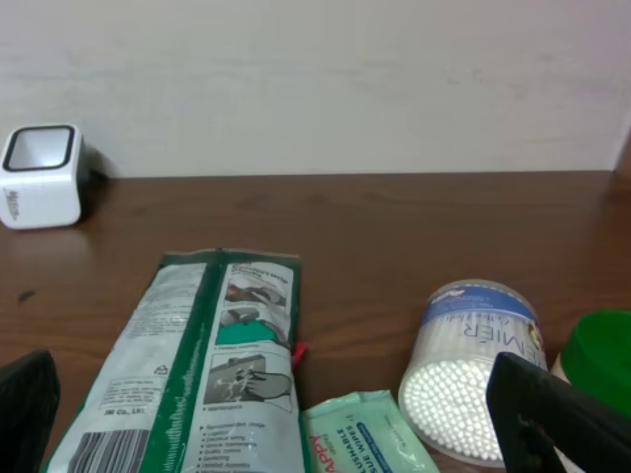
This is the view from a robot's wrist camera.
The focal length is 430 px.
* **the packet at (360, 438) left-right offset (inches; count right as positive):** +2.1
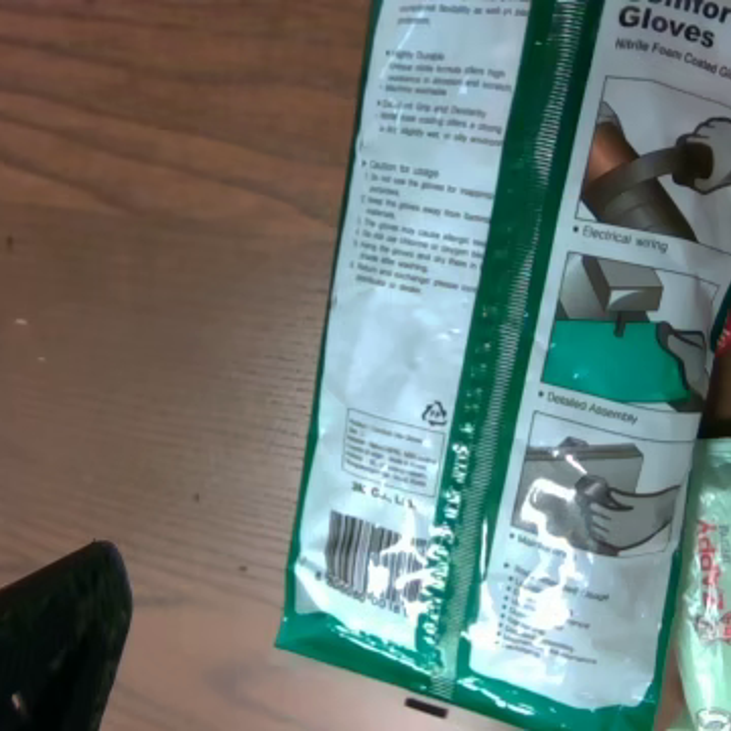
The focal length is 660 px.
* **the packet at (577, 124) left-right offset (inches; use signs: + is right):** +1.3
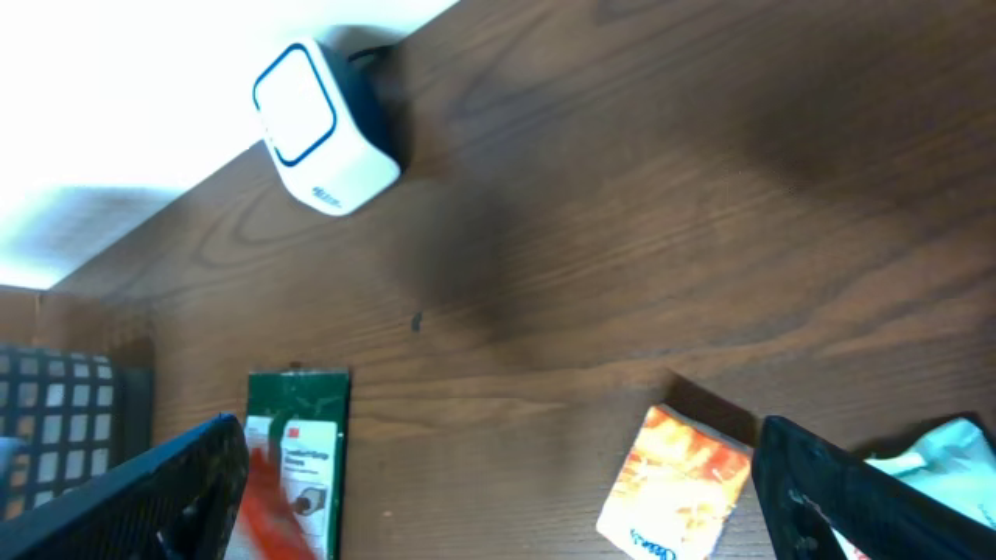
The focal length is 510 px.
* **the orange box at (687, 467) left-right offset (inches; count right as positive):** +3.7
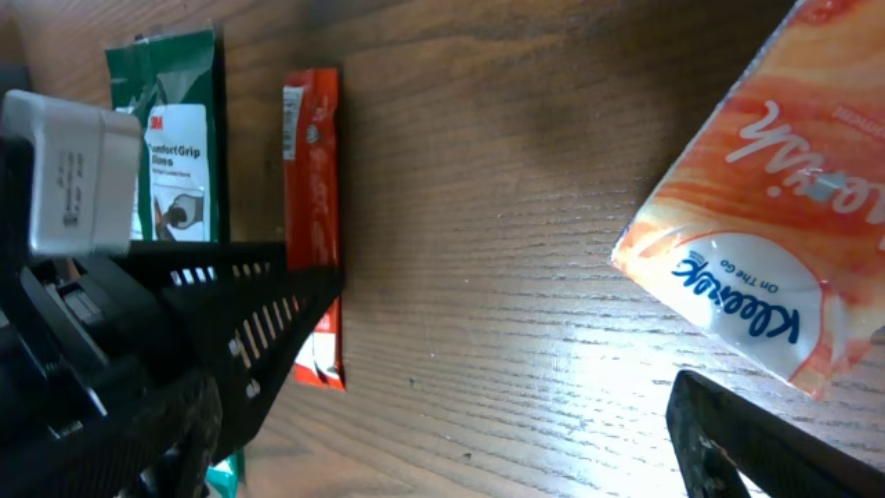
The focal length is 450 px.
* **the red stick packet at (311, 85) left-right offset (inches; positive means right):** -2.2
